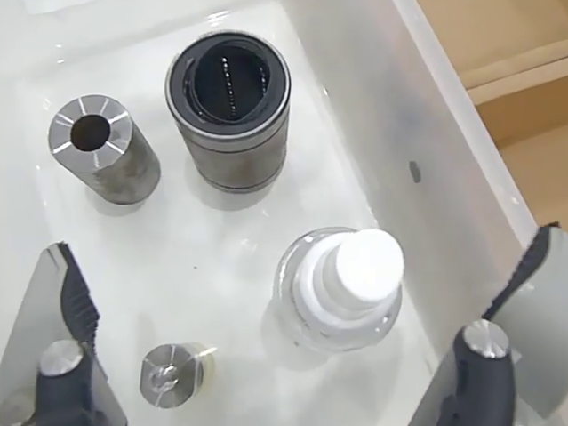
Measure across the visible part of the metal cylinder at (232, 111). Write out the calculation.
True size ≈ 4.9 cm
Opposite edges: (169, 108), (288, 115)
Apparent size = √((288 − 169)² + (115 − 108)²) = 119 px
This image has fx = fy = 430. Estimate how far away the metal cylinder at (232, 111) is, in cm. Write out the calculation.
Distance = focal length × true size ÷ apparent size = 430 × 4.9 ÷ 119 = 17.7 cm
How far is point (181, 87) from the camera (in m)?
0.175
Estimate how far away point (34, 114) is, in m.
0.247
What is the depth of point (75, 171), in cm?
18.7
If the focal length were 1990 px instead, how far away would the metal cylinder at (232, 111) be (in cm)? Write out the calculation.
Distance = focal length × true size ÷ apparent size = 1990 × 4.9 ÷ 119 = 81.9 cm
